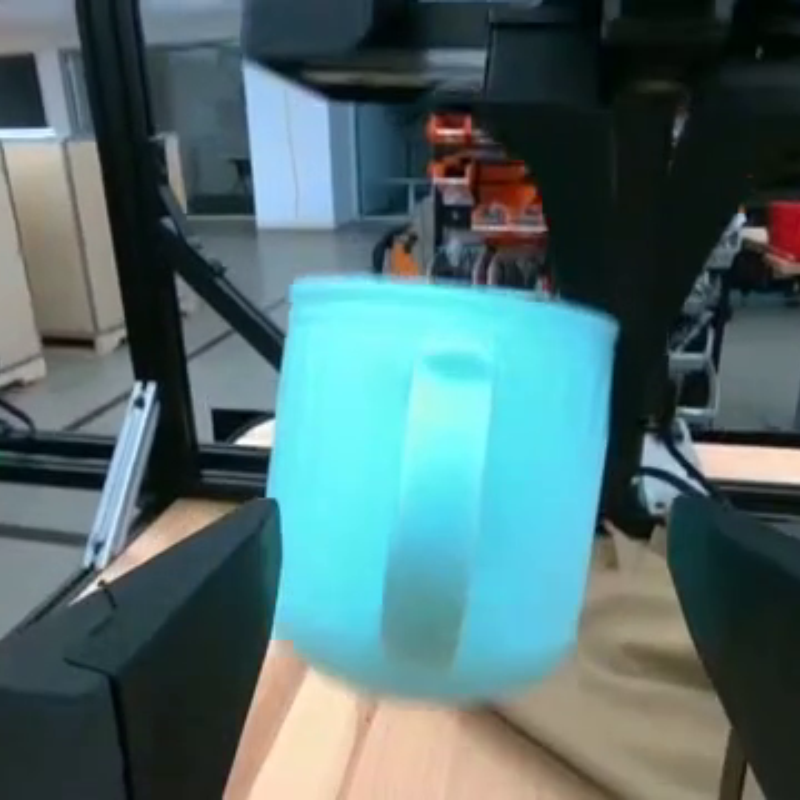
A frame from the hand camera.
| the handle @ (443, 501) longest visible dimension | 7cm |
| depth to the handle @ (443, 501) | 14cm |
